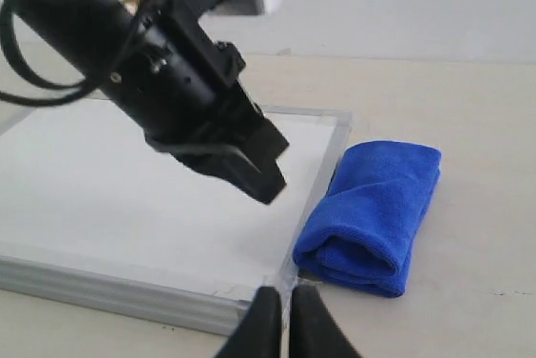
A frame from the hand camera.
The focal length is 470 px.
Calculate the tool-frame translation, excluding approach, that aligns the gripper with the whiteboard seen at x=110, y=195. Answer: The sideways and vertical offset from the gripper's axis to the whiteboard seen at x=110, y=195 is 13.3cm to the left and 5.5cm down.
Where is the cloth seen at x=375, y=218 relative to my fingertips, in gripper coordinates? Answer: The hand-frame displacement from the fingertips to the cloth seen at x=375, y=218 is 5.3cm to the right, 3.8cm down and 15.1cm forward.
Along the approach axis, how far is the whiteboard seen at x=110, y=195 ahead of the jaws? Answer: The gripper's remaining advance to be level with the whiteboard seen at x=110, y=195 is 23.6cm.
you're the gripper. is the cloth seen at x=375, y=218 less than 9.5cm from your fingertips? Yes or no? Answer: No
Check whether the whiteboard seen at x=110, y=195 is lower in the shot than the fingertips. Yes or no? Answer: No.
